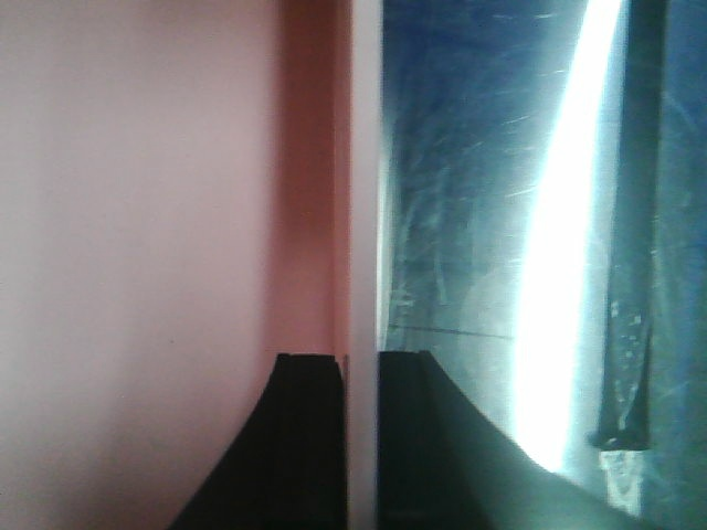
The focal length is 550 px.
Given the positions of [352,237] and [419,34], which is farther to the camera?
[419,34]

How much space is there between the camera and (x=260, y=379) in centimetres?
18.9

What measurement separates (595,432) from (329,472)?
0.17m

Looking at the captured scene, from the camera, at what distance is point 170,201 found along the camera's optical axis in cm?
18.9

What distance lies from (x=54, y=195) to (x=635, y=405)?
222mm

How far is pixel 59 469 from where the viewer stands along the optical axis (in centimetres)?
18.1

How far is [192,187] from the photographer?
0.622 feet

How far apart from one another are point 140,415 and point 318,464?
134 mm

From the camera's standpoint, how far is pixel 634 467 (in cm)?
20.4

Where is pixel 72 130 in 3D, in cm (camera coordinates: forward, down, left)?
(18.7, -3.9, 9.4)

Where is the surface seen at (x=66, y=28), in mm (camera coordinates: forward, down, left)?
(187, -74, 96)

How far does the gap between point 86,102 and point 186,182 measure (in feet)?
0.14

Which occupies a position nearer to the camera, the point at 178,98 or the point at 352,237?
the point at 352,237

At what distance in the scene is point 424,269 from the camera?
0.21 metres

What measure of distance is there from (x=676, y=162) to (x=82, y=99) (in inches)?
8.78

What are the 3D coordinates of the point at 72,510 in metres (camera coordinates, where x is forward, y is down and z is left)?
(0.178, 0.086, 0.090)

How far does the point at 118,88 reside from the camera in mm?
188

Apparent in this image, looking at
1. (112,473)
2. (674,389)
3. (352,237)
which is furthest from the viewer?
(674,389)

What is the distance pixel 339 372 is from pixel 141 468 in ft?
0.40

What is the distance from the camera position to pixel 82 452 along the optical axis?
0.601 ft

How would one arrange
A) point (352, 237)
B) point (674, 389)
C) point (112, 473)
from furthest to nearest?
1. point (674, 389)
2. point (112, 473)
3. point (352, 237)

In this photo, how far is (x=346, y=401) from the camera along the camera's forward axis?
8.9cm

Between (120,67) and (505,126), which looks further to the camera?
(505,126)
